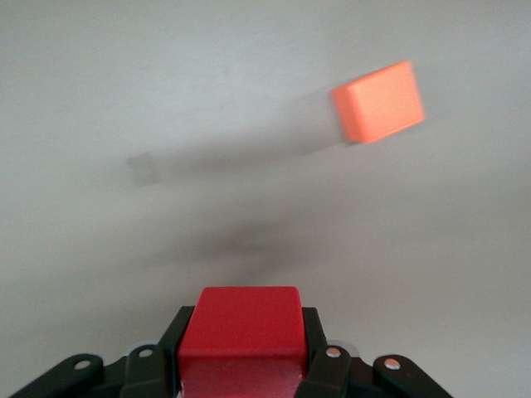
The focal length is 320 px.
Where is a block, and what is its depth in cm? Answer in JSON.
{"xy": [377, 105], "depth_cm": 25.4}
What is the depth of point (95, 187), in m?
0.291
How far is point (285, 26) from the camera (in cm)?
27.5
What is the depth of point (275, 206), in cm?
31.4
